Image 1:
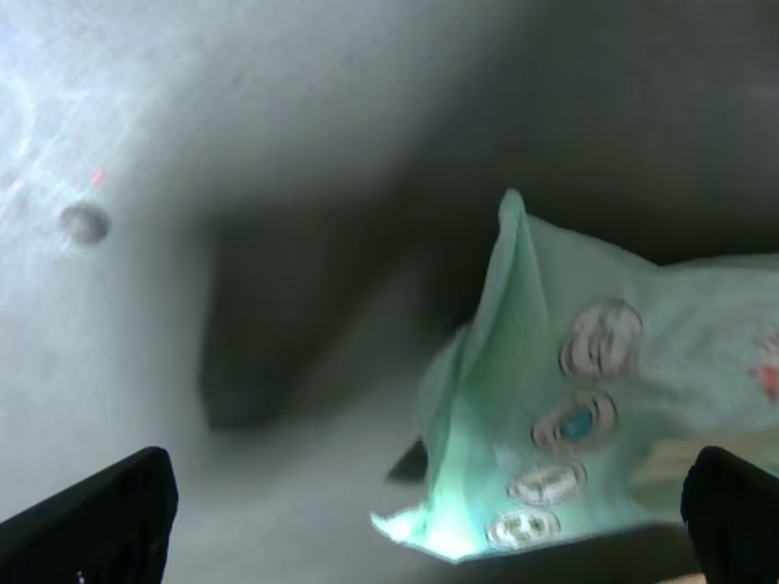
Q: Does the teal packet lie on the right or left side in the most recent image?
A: right
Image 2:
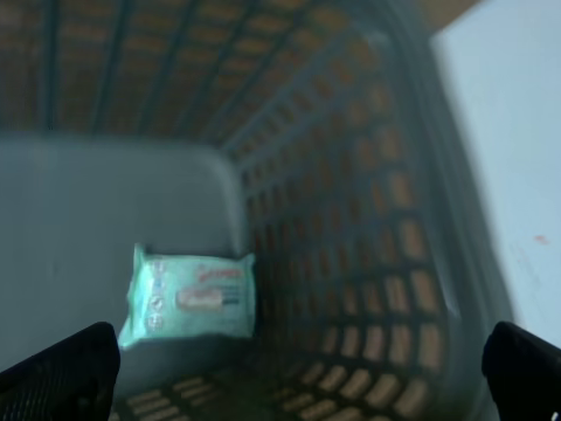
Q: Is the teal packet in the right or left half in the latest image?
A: left
